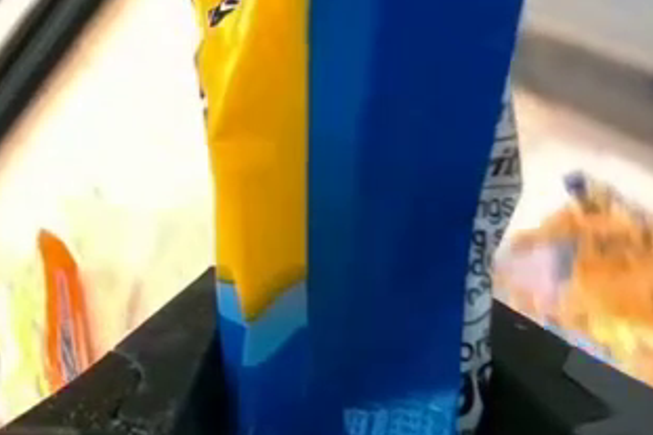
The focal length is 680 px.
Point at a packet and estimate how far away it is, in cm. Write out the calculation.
Position in the image: (360, 19)
Endpoints: (210, 158), (516, 194)
Size in pixels = √((516 - 210)² + (194 - 158)²) = 308 px
Actual size ≈ 3.0 cm
Depth = focal length × actual size / size in pixels = 680 × 3.0 / 308 = 6.6 cm
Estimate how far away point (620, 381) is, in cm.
6.7
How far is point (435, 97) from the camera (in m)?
0.062
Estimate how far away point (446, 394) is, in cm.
6.8
